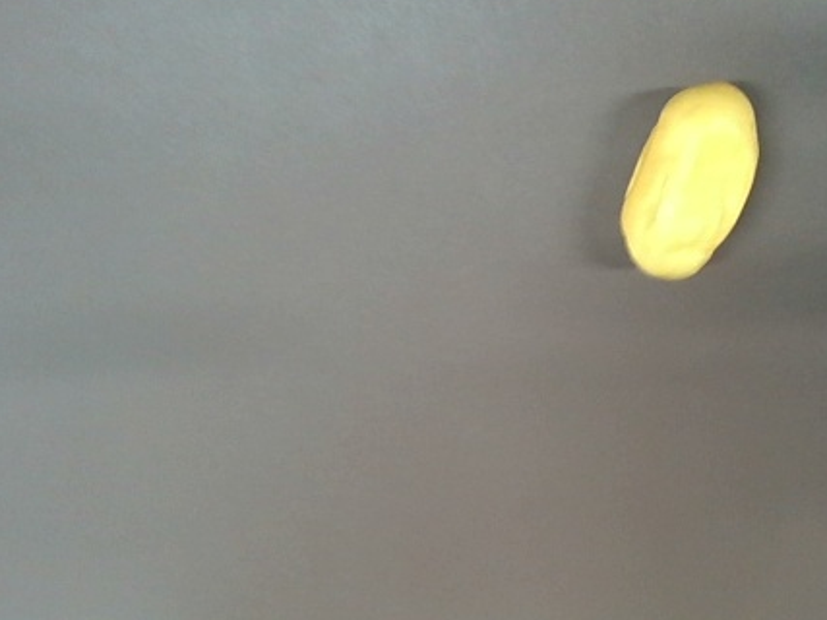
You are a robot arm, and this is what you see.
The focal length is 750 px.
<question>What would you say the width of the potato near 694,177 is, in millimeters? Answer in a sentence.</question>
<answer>To grasp the potato near 694,177, the gripper must open about 51 millimeters.</answer>
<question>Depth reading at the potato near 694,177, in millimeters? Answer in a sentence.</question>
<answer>The distance from the camera to the potato near 694,177 comes out to 332 millimeters.</answer>
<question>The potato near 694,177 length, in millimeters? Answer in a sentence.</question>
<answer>Along its longest axis, the potato near 694,177 measures 88 millimeters.</answer>
